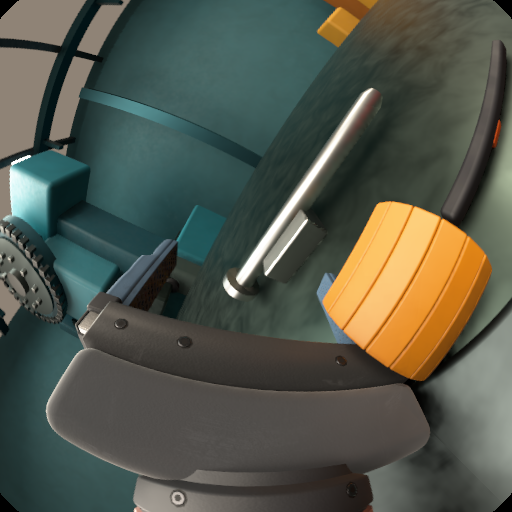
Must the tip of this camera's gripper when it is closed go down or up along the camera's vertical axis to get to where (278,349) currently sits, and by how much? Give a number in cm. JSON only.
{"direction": "down", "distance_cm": 2.0}

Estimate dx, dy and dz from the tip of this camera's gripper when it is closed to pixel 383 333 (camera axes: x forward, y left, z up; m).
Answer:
(-0.098, -0.043, -0.015)

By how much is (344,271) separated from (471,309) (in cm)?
5.5

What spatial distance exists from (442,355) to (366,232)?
0.189 ft

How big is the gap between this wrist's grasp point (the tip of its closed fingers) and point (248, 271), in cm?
11.2

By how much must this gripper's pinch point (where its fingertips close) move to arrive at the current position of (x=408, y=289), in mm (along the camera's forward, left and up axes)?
(-100, -50, -1)

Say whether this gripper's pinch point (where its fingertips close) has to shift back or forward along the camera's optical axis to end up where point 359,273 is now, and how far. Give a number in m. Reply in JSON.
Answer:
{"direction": "back", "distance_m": 0.083}

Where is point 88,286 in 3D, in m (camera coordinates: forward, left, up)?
(1.261, 1.301, -0.237)

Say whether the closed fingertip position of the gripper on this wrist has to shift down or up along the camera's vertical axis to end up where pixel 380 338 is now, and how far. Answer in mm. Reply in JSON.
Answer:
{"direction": "down", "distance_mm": 16}

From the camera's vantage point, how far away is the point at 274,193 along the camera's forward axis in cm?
43.5

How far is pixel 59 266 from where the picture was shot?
116.6 cm

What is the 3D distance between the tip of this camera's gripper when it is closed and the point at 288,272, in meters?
0.088

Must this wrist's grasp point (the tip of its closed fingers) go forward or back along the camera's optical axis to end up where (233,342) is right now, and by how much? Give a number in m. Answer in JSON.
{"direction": "back", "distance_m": 0.093}

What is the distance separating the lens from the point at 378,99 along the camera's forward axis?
146 mm

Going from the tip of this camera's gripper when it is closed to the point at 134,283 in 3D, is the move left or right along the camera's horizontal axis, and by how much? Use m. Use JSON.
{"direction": "left", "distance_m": 0.054}

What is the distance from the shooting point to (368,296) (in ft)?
0.202

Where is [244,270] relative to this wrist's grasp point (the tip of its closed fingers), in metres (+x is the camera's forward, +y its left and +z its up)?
(0.115, 0.012, -0.009)

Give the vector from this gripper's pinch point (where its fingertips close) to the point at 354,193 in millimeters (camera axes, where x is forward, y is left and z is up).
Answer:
(36, -101, 72)

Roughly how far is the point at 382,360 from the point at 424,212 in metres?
0.050

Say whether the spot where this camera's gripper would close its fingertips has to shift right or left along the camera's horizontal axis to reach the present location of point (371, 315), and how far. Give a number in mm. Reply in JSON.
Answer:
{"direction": "right", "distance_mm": 40}
